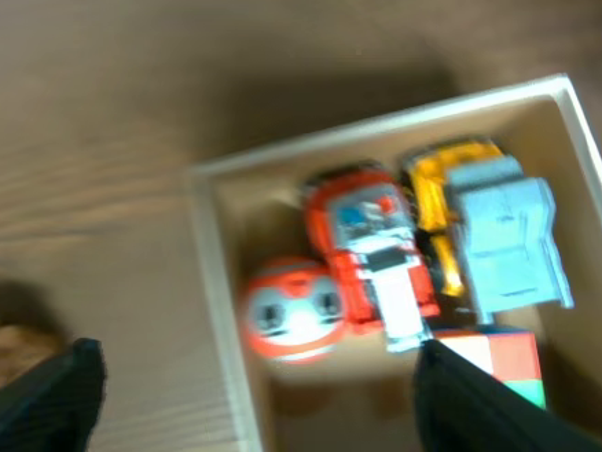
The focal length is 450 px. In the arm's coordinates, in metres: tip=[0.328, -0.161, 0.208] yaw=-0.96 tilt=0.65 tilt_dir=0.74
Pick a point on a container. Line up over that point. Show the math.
Container: pixel (329, 404)
Where the gripper would land: (274, 319)
Error right in the image ≈ 0.033 m
Error up in the image ≈ -0.060 m
Image right, in the arm's axes = (cos(yaw), sin(yaw)) = (cos(-0.96), sin(-0.96)) = (0.574, -0.819)
Image up, in the arm's axes = (-sin(yaw), cos(yaw)) = (0.819, 0.574)
Move = error right · image right + error up · image up = 0.033 · (0.574, -0.819) + (-0.060) · (0.819, 0.574) = (-0.030, -0.061) m
Target = tip + move = (0.328, -0.161) + (-0.030, -0.061) = (0.298, -0.222) m
Distance to move = √((-0.030)² + (-0.061)²) = 0.068 m
Lined up before the move (within 0.02 m)? 0.068 ≥ 0.02, so no
